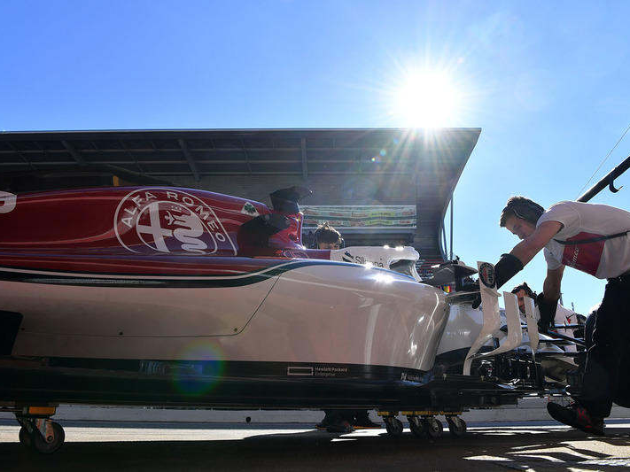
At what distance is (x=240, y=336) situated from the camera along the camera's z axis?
2173mm

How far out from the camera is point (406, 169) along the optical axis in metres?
16.4

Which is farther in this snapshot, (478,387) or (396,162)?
(396,162)

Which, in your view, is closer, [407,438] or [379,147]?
[407,438]

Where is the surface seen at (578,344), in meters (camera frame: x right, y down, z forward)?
(2.05, 0.84, 3.66)

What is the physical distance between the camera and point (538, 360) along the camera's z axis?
3629mm

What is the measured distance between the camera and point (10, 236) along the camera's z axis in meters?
2.31

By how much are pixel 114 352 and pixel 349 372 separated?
109cm

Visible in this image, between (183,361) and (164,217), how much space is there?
92 cm

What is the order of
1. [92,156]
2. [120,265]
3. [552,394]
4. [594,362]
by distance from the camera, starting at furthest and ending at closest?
[92,156]
[552,394]
[594,362]
[120,265]

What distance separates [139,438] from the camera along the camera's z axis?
11.6 ft

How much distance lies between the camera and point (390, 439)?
3.61 m

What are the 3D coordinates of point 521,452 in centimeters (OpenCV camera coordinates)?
(104, 109, 236)

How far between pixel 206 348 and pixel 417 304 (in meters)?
1.12

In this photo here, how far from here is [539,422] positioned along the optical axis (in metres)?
7.33

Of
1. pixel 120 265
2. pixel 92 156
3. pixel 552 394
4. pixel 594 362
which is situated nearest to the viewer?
pixel 120 265

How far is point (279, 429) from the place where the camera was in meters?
6.03

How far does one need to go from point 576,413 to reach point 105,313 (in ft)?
8.40

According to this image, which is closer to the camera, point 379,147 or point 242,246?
point 242,246

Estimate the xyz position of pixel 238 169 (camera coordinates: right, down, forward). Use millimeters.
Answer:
(-2683, -2342, 16401)

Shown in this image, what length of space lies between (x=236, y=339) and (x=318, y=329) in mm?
392

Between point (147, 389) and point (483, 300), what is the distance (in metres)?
1.80

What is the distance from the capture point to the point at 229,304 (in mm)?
2172
